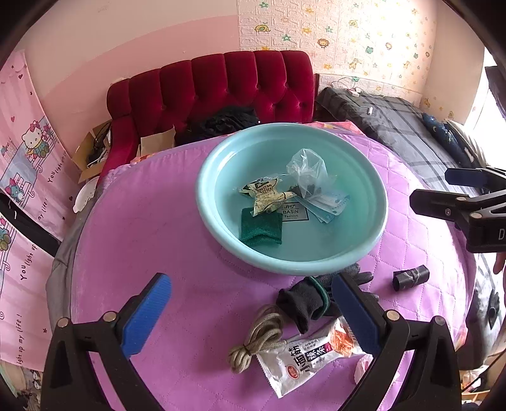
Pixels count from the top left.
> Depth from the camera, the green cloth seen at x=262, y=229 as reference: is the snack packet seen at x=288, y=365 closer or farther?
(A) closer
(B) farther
(A)
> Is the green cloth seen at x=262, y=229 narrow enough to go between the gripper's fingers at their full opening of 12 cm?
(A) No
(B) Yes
(B)
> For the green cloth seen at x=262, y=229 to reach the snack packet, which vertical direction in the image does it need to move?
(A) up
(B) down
(B)
